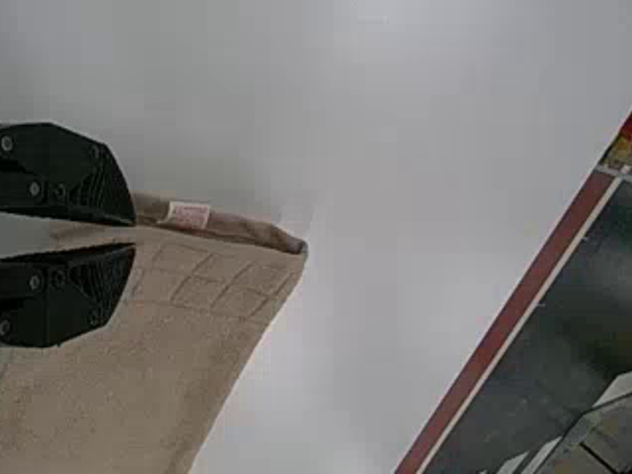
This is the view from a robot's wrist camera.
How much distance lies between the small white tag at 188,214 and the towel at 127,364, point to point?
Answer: 12.0 centimeters
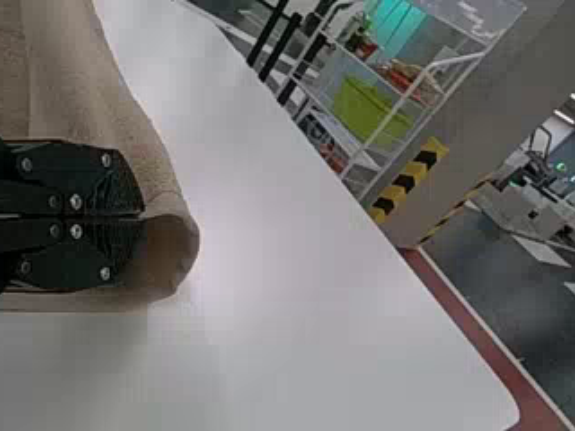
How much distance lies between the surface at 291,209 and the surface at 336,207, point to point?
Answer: 11.6 centimeters
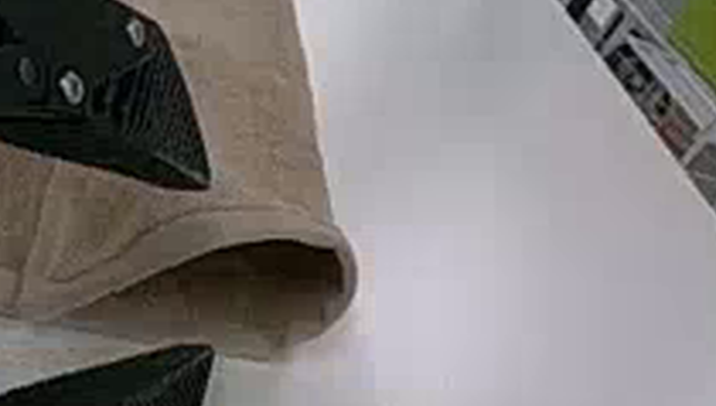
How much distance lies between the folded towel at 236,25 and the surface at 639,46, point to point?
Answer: 226.6 centimeters
